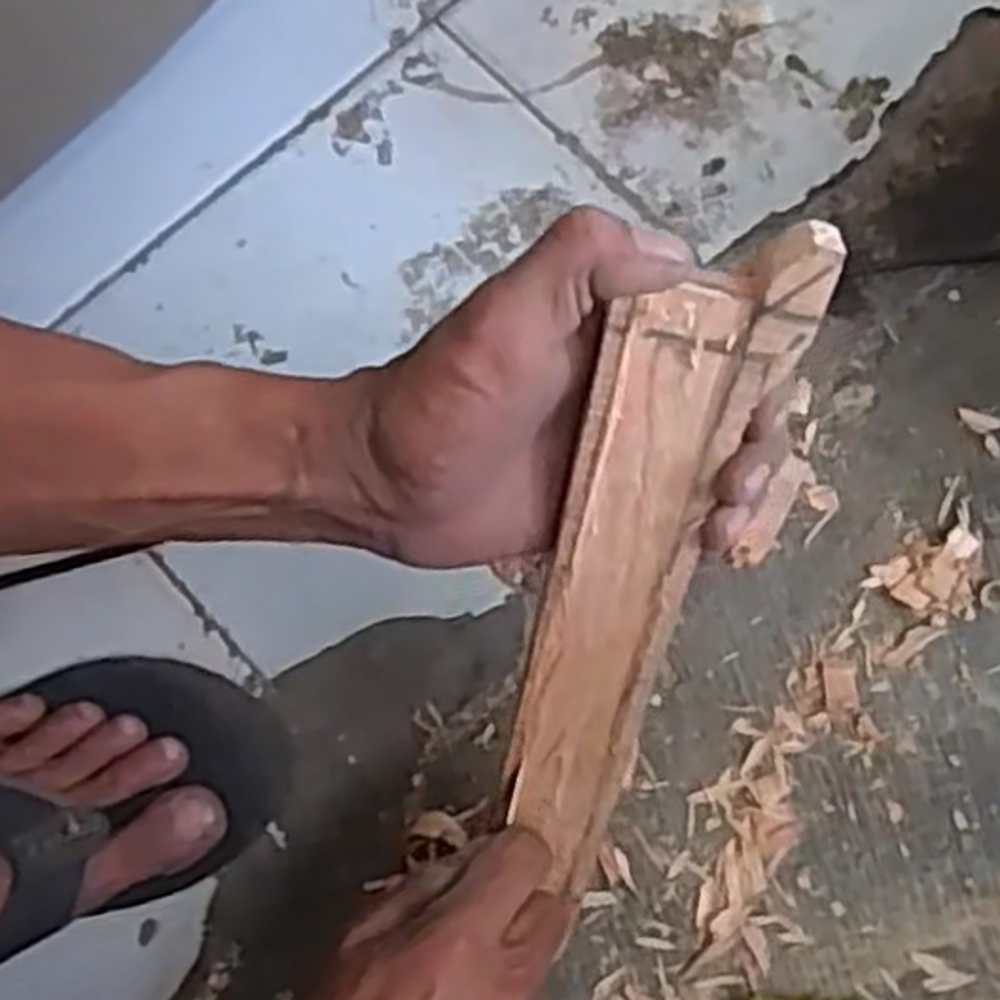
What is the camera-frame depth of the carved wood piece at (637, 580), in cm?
40.1
